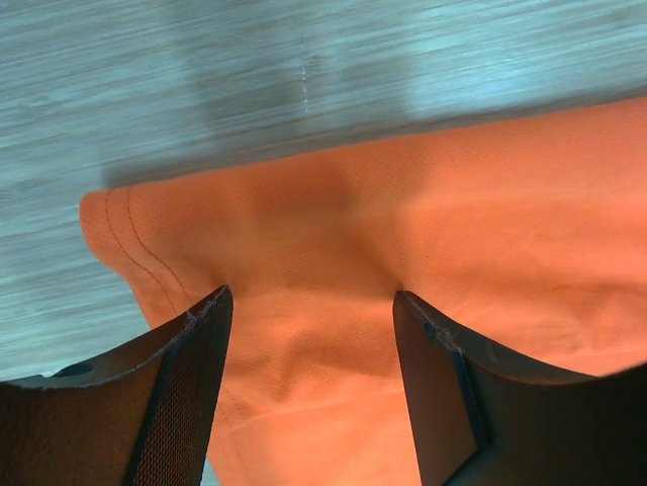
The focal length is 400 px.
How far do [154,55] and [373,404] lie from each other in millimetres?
166

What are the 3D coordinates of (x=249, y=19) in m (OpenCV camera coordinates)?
(-0.021, -0.063, 0.110)

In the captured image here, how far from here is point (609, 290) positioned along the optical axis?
0.527ft

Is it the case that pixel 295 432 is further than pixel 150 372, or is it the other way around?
pixel 295 432

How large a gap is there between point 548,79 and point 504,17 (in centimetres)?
2.5

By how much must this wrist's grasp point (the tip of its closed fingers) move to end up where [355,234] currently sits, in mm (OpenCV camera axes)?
(14, -22, -7)

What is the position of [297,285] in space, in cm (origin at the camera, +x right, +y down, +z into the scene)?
(-1.0, 1.5, 15.1)

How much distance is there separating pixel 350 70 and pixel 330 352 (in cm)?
10.9

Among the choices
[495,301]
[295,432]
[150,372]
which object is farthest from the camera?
[295,432]

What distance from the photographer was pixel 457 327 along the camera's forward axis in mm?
103

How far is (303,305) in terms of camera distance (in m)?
0.16

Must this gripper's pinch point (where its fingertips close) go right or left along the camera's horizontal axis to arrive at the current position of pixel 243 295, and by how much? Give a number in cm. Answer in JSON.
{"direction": "left", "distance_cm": 2.8}

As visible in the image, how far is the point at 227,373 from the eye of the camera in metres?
0.17

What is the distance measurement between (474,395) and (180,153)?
0.11m

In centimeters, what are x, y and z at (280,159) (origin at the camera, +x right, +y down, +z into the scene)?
(-1.4, -2.8, 13.0)

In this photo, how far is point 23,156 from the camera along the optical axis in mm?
123

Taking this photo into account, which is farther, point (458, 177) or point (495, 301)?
point (495, 301)

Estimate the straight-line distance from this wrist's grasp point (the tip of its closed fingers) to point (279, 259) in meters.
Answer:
0.02

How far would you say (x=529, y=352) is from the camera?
17.0 centimetres

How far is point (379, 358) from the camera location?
16.9 centimetres

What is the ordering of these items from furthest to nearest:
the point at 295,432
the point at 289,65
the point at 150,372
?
the point at 295,432 > the point at 289,65 > the point at 150,372

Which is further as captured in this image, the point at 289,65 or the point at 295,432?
the point at 295,432

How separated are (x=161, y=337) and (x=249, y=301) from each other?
59mm

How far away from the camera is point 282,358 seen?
16.6 centimetres

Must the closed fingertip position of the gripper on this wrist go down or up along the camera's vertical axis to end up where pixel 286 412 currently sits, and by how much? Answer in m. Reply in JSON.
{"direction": "down", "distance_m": 0.059}

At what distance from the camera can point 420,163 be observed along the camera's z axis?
13.0 centimetres

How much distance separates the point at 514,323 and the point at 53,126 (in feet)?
0.59
